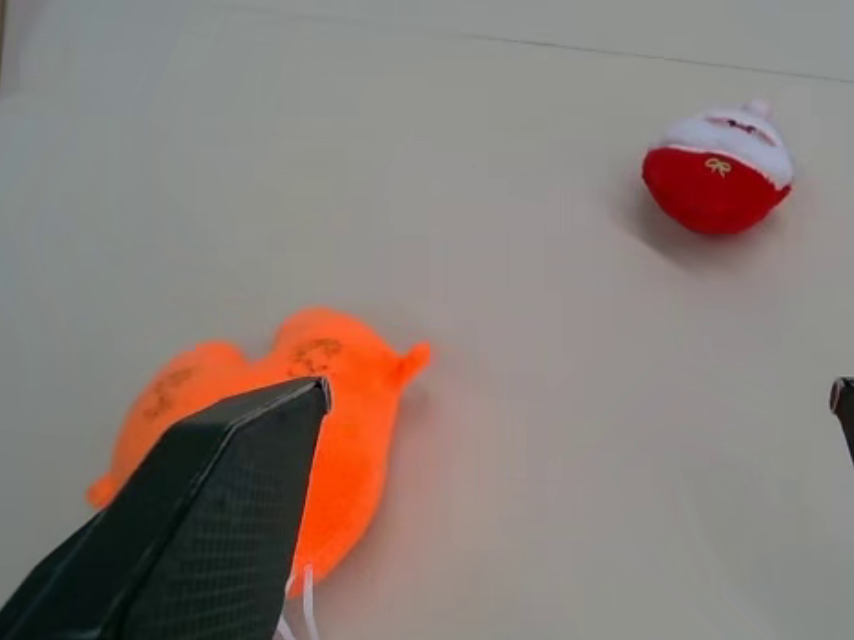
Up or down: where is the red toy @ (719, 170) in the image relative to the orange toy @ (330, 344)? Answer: up
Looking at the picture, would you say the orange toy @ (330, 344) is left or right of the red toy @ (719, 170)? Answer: left
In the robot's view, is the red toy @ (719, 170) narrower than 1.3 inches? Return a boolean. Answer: false
